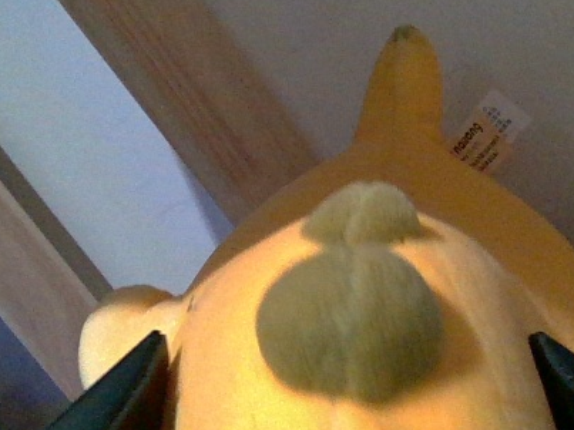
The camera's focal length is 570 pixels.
**Question:** How far in the gripper's pointing direction does the wooden shelf rail lie beyond the fingertips, in centimetres? No need to be exact. Don't use digits.
**Answer:** Twenty-one centimetres.

**Question:** quick check: the wooden shelf rail left or right of the tool tip
**Answer:** Left.

**Question:** To aim straight at the wooden shelf rail, how far up or down in the gripper frame should the gripper travel, in centimetres? No need to be exact. Don't use digits.
**Answer:** One centimetre up.

**Question:** How far would the fingers have to move in a straight line to touch the plush animal, in centimetres? No need to be exact. Don't use digits.
**Answer:** Three centimetres.

